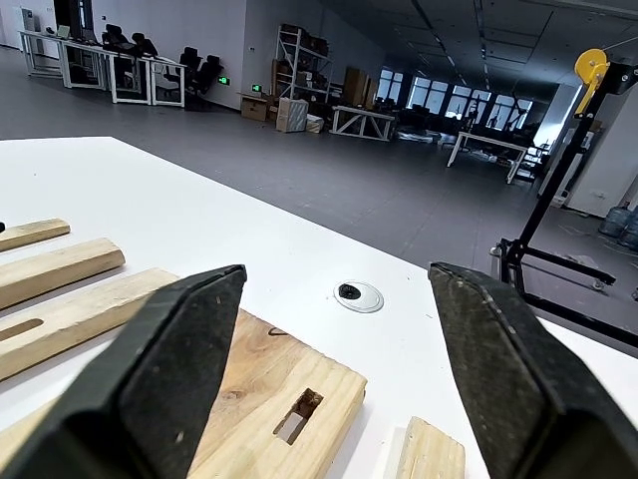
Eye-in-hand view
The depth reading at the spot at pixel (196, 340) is 0.071m.
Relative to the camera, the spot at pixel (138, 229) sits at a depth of 0.391m.
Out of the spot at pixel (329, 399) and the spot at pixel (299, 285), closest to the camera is the spot at pixel (329, 399).
